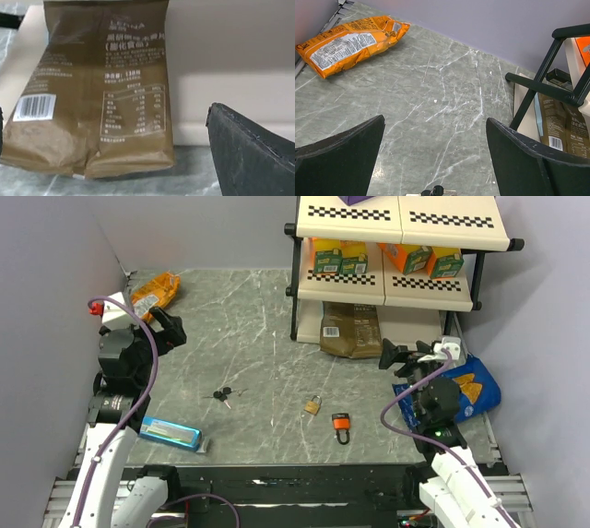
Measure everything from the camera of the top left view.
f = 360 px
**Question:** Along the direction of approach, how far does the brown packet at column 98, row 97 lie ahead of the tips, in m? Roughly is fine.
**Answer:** 0.16

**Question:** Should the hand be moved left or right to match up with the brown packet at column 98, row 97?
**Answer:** left

